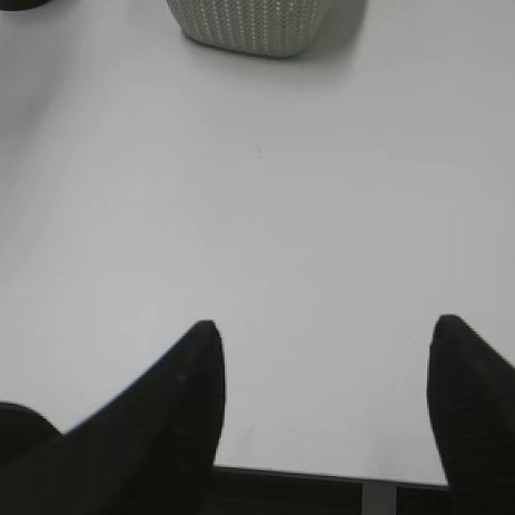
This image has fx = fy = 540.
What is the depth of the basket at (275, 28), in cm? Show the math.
True size ≈ 11.3 cm
Edges: (182, 28), (317, 28)
Apparent size = 317 - 182 = 135 px
Distance from the camera = focal length · true size / apparent size = 540 · 11.3 / 135 = 45.2 cm
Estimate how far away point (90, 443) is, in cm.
7.4
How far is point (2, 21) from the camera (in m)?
0.47
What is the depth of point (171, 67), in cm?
46.1
